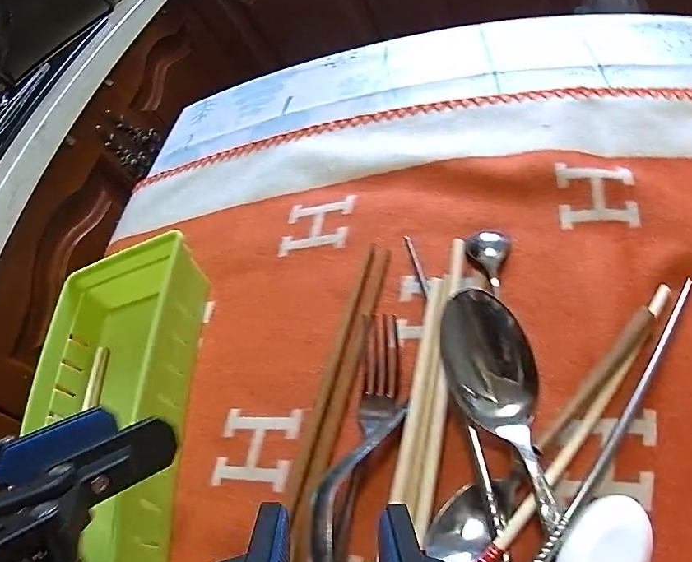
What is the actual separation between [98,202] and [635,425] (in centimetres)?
63.2

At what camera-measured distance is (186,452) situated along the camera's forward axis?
0.884ft

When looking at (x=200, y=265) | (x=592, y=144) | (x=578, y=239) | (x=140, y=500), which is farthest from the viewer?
(x=200, y=265)

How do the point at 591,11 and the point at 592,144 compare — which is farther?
the point at 591,11

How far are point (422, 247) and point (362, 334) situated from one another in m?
0.063

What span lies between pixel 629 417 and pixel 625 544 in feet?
0.183

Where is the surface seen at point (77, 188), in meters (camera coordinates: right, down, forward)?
(-0.329, -0.131, 0.566)

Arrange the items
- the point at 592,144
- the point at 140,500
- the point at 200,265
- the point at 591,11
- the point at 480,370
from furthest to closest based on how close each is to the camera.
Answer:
the point at 591,11 > the point at 200,265 > the point at 592,144 > the point at 140,500 > the point at 480,370

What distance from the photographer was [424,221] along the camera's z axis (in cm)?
29.9

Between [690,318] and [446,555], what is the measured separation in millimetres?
162

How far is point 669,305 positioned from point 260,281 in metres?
0.240

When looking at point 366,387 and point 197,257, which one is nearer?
point 366,387

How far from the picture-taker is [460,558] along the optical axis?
0.177m

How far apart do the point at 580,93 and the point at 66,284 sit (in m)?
0.401

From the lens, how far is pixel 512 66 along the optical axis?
0.372m

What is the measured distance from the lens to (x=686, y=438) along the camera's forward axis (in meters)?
0.174

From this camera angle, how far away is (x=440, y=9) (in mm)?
858

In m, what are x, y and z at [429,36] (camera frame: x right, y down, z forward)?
(0.079, -0.239, 0.443)

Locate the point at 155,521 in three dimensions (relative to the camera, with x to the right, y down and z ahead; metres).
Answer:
(-0.103, 0.125, 0.234)

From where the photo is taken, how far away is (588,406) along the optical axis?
195mm

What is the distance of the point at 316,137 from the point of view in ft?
1.287

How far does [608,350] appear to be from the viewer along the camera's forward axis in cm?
21.1

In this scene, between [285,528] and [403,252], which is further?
[403,252]
